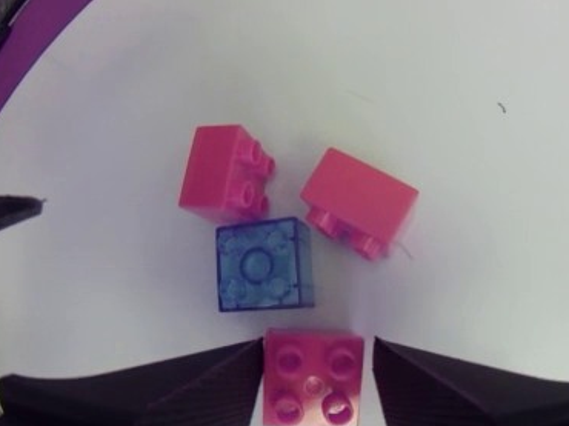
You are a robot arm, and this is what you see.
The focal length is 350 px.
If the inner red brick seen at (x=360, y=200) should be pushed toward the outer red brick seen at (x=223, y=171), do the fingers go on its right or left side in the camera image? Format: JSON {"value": "right"}
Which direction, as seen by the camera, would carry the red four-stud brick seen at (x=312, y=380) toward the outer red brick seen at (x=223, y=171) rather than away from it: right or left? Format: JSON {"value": "left"}
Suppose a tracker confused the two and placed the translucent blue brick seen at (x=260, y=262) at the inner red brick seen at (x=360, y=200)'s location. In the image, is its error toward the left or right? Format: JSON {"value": "right"}
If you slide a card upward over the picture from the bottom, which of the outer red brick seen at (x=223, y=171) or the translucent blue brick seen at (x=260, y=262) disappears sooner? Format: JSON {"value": "the translucent blue brick"}
